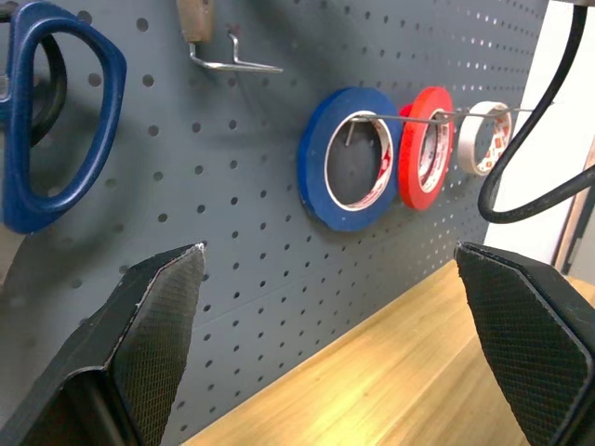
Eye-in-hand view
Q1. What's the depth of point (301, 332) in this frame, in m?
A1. It's about 0.38 m away.

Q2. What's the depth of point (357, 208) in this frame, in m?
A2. It's about 0.35 m away.

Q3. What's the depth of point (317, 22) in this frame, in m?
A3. It's about 0.25 m away.

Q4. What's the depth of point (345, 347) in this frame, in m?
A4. It's about 0.37 m away.

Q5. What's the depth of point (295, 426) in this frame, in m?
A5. It's about 0.30 m away.

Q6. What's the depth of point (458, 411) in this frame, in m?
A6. It's about 0.32 m away.

